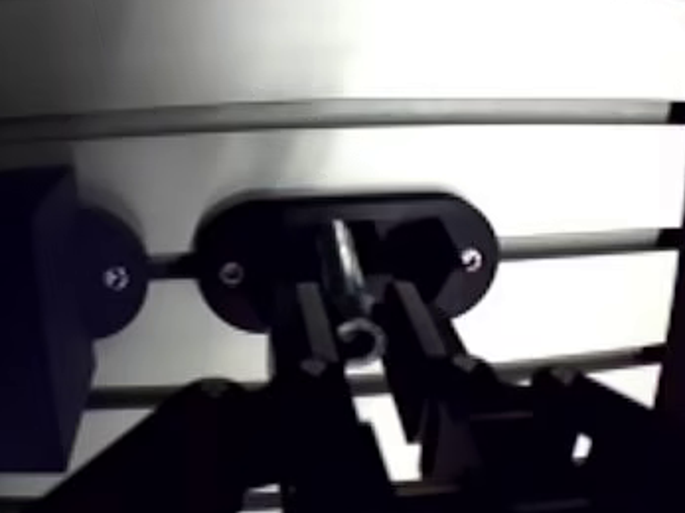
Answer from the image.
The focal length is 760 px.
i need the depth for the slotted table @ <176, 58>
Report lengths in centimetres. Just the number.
23.4
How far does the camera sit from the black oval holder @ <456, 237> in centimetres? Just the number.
25.7
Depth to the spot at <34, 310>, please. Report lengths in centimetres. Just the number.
17.9
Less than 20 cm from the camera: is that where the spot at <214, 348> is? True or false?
false
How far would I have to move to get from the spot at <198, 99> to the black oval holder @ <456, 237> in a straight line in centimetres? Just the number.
9.8
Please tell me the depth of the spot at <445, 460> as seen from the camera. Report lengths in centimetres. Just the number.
13.4
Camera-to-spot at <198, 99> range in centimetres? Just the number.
23.8
